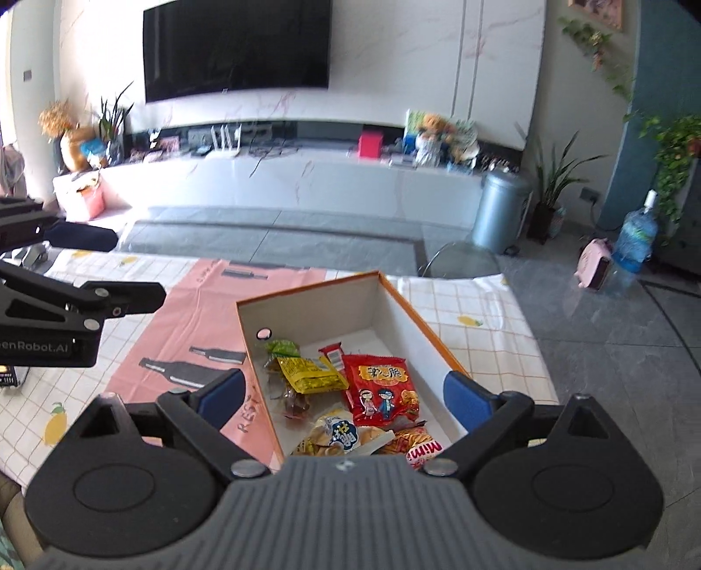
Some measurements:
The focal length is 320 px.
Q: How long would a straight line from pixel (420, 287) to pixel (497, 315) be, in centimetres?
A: approx. 16.4 centimetres
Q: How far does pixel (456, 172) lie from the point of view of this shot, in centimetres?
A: approx. 164.9 centimetres
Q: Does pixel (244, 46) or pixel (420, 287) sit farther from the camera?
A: pixel (244, 46)
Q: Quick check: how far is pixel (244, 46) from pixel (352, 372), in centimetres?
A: approx. 185.3 centimetres
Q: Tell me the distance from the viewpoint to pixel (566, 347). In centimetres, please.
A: approx. 108.6 centimetres
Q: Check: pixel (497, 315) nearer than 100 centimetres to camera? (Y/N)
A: Y
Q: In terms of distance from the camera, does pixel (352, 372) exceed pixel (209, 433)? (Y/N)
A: Y
